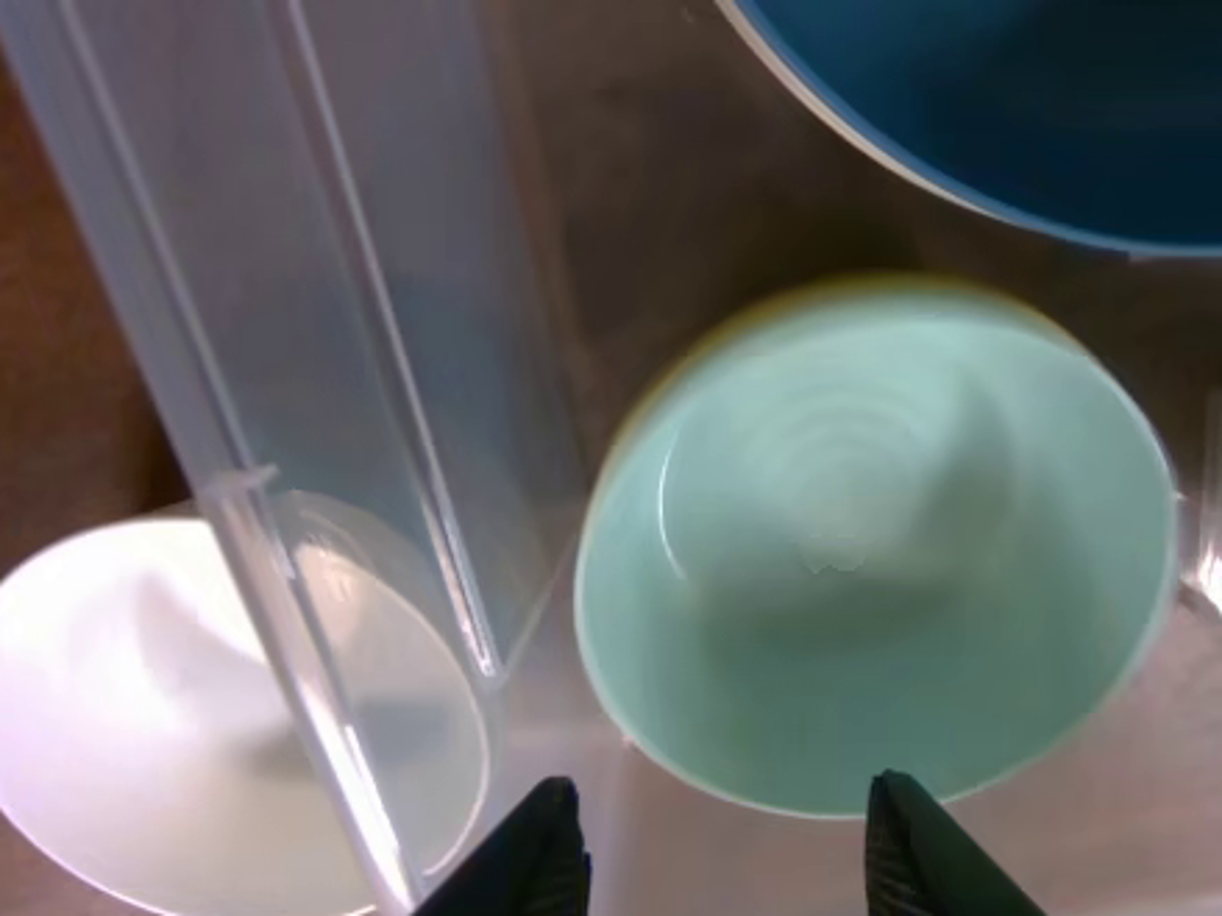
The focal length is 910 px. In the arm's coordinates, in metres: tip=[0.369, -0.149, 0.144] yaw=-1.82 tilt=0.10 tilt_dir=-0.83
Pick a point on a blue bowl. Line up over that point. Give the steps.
Blue bowl: at (1167, 126)
Spot straight below the gripper: (702, 431)
Gap right in the image ≈ 0.091 m
Gap up in the image ≈ 0.072 m
Image right, in the arm's axes = (cos(yaw), sin(yaw)) = (cos(-1.82), sin(-1.82)) = (-0.247, -0.969)
Image up, in the arm's axes = (-sin(yaw), cos(yaw)) = (0.969, -0.247)
Move = gap right × image right + gap up × image up = 0.091 × (-0.247, -0.969) + 0.072 × (0.969, -0.247) = (0.047, -0.106) m
Target = tip + move = (0.369, -0.149) + (0.047, -0.106) = (0.416, -0.255) m
Distance to move = √(0.047² + (-0.106)²) = 0.116 m
Already lined up (within 0.02 m)? 0.116 ≥ 0.02, so no
